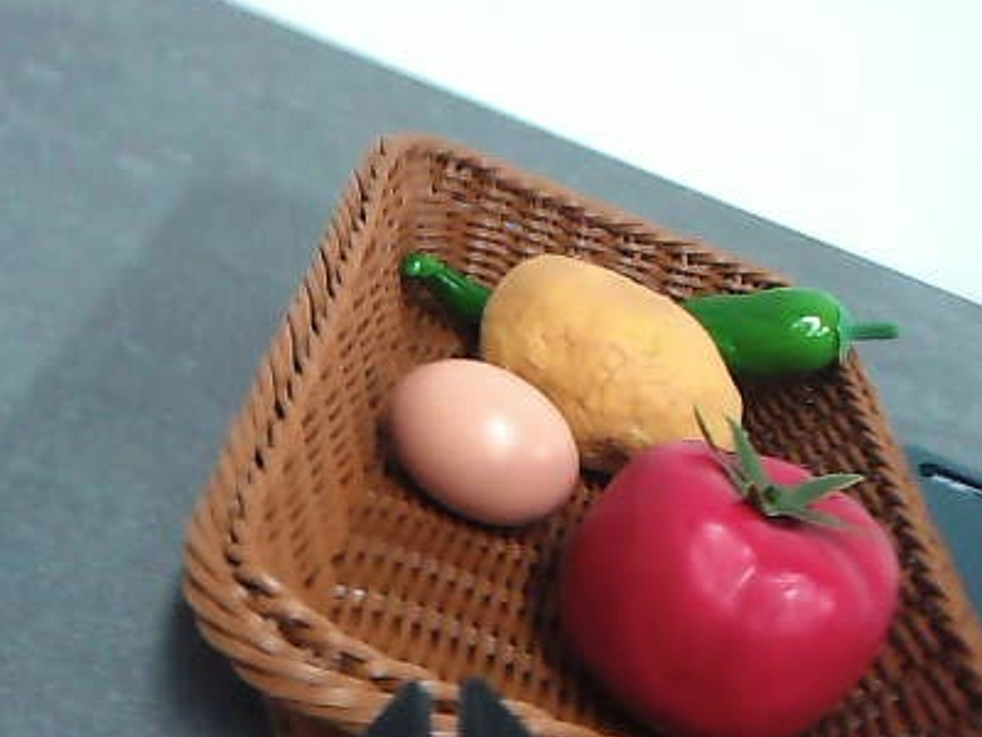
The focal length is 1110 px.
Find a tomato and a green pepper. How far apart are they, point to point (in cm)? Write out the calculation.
Tomato: at (730, 617), depth ≈ 25.1 cm
Green pepper: at (767, 332), depth ≈ 39.9 cm
Difference in the image plane ≈ 9.4 cm
Depth difference = 39.9 − 25.1 = 14.8 cm
Total distance = √(difference in the image plane² + depth difference²) = √(9.4² + 14.8²) = 17.5 cm
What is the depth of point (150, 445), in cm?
31.9
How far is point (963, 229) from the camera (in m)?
0.750
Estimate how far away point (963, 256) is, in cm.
76.2
